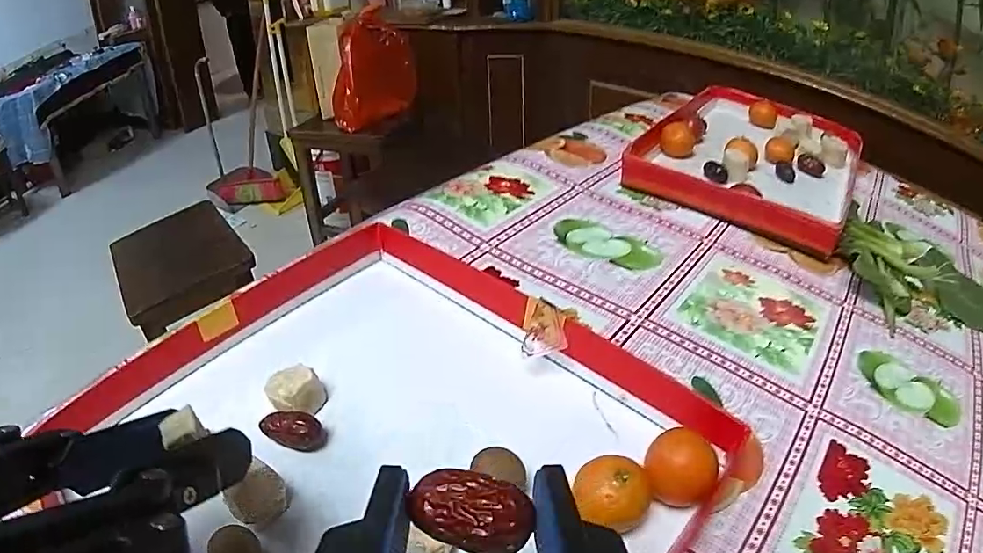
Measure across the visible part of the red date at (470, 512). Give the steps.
Physical size: about 1.8 cm
Opposite edges: (459, 548), (483, 473)
Size in the image = sqrt((483 - 459)^2 + (548 - 473)^2) = 79 px
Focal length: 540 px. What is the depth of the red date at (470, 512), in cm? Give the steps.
Distance = focal length * physical size / size in the image = 540 * 1.8 / 79 = 12.3 cm
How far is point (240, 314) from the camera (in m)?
0.28
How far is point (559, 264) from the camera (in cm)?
34.3
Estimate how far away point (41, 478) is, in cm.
12.6
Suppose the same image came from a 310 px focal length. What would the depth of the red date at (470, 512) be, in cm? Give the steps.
Distance = focal length * physical size / size in the image = 310 * 1.8 / 79 = 7.1 cm
